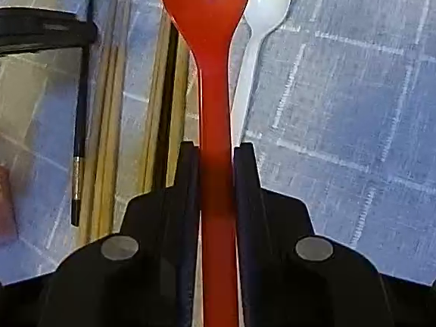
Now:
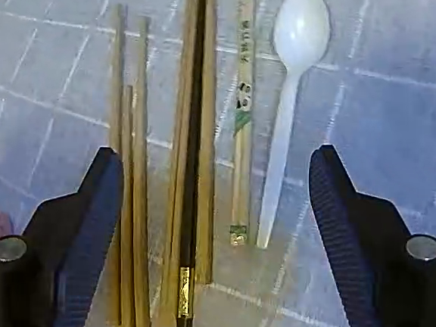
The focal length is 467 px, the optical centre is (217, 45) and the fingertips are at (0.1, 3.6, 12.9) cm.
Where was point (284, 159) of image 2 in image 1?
[243, 114]
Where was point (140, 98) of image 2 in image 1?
[122, 57]
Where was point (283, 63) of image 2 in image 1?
[249, 24]
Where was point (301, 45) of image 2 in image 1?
[266, 8]
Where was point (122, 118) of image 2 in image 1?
[107, 76]
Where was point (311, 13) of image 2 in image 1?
out of view
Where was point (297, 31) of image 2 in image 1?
out of view
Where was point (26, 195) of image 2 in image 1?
[21, 147]
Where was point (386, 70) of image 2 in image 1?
[344, 33]
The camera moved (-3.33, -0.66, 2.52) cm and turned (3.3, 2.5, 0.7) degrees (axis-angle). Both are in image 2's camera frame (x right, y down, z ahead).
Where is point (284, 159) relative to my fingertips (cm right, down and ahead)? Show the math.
Match in image 1: (243, 114)
Lens distortion: small
Corrected for the turn = (243, 114) rotated by (-3.3, -2.5, -0.7) degrees = (224, 141)
Parallax in x = 224 - 284 = -60 px
Pixels from centre = 224 - 217 = 7 px
Depth = (focal length * move right - pixels from centre * move ahead) / parallax = (467 * (-3.33) - 7 * 2.52) / (-60) = (-1555.11 - 17.64) / (-60) = -1572.75 / (-60) = 26.2 cm
Right of the camera ~ 3.9 cm
Down from the camera ~ 6.6 cm
Offset = (right, down, depth) - fingertips = (3.9, 6.6, 26.2) - (0.1, 3.6, 12.9) = (3.8, 3.0, 13.3) cm
Is that point where the fingertips would close? no
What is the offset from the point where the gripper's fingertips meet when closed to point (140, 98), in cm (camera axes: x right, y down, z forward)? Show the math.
Match in image 1: (122, 57)
Lens distortion: small
Corrected for the turn = (122, 57) rotated by (-3.3, -2.5, -0.7) degrees = (101, 86)
Parallax in x = 101 - 140 = -39 px
Pixels from centre = 101 - 217 = -116 px
Depth = (focal length * move right - pixels from centre * move ahead) / parallax = (467 * (-3.33) - (-116) * 2.52) / (-39) = (-1555.11 - (-292.32)) / (-39) = -1262.79 / (-39) = 32.4 cm
Right of the camera = (x - centre x) * depth / focal length = (140 - 217) * 32.4 / 467 = -5.3 cm
Down from the camera = (y - centre y) * depth / focal length = (98 - 45) * 32.4 / 467 = 3.7 cm
Offset = (right, down, depth) - fingertips = (-5.3, 3.7, 32.4) - (0.1, 3.6, 12.9) = (-5.4, 0.1, 19.5) cm
Is that point where the fingertips would close? no
